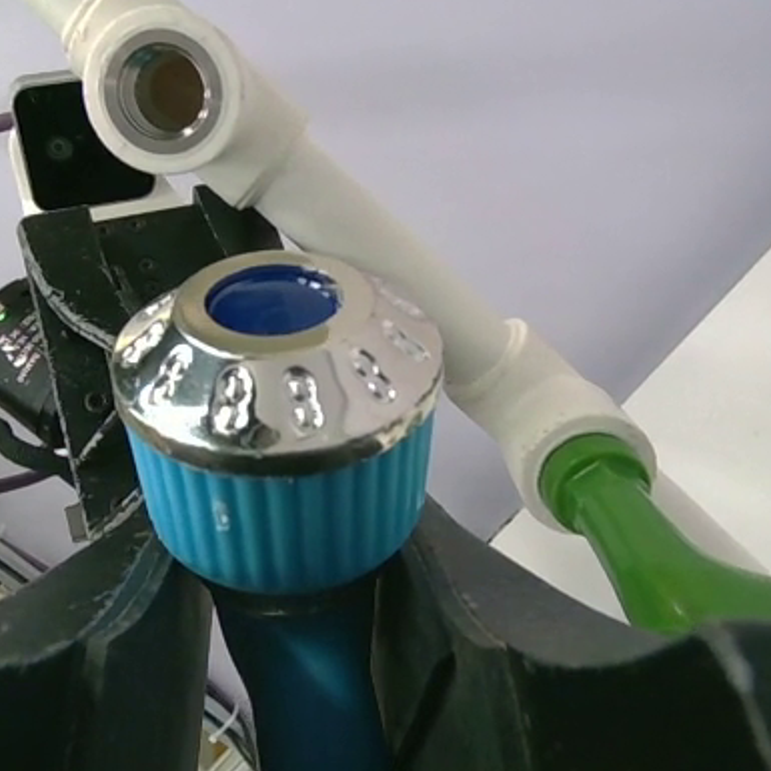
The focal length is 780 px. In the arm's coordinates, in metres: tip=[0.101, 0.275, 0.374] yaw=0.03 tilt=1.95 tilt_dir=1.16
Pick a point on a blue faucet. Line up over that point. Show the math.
Blue faucet: at (289, 469)
Spot straight below the gripper: right of the picture
Offset right in the picture ≈ 0.019 m (measured parallel to the ground, though from here the point appears left of the landing spot)
Offset up in the picture ≈ -0.053 m
Picture right, in the arm's axes = (cos(yaw), sin(yaw)) = (cos(0.03), sin(0.03)) = (1.000, 0.030)
Picture up, in the arm's axes = (-sin(yaw), cos(yaw)) = (-0.030, 1.000)
Move = offset right · picture right + offset up · picture up = 0.019 · (1.000, 0.030) + (-0.053) · (-0.030, 1.000) = (0.021, -0.052) m
Goal = tip + move = (0.101, 0.275) + (0.021, -0.052) = (0.122, 0.223) m
Distance to move = √(0.021² + (-0.052)²) = 0.056 m
Lined up before the move (within 0.02 m)? 0.056 ≥ 0.02, so no
